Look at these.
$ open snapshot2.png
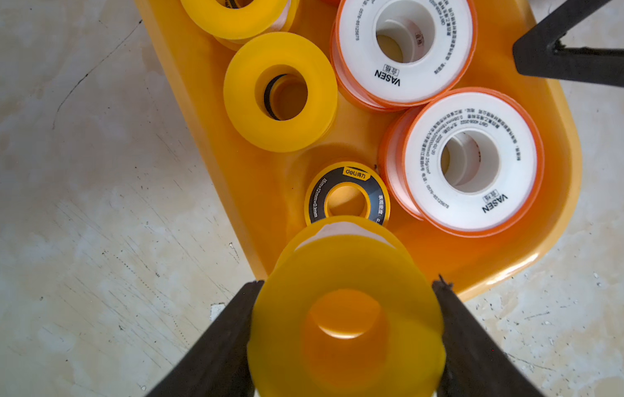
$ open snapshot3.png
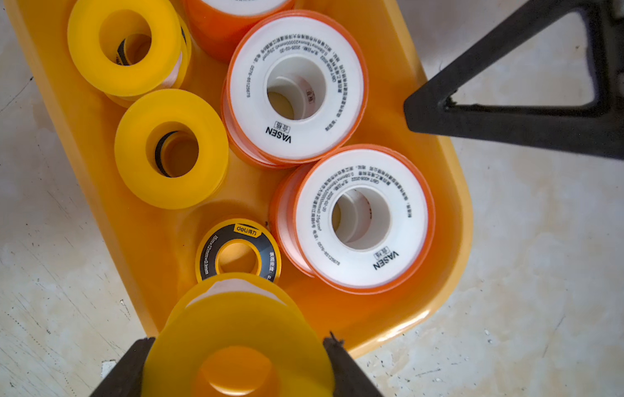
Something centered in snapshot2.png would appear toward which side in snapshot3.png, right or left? Left
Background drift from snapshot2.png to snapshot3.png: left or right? Left
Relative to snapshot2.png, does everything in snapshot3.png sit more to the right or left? Left
